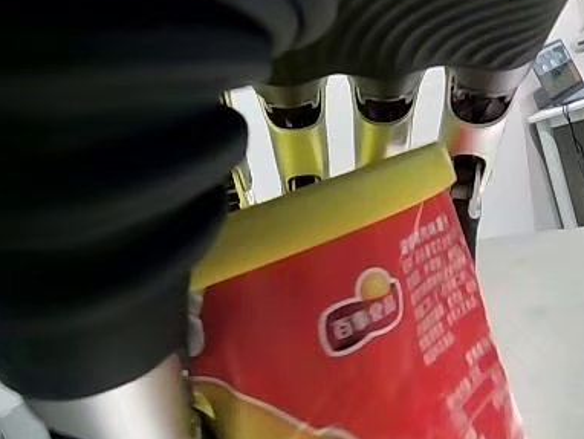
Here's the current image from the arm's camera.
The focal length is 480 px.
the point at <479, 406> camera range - 9.5 centimeters.
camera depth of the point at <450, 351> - 9.1 centimeters.
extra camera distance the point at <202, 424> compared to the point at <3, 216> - 4.0 centimeters.
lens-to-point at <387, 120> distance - 12.3 centimeters.
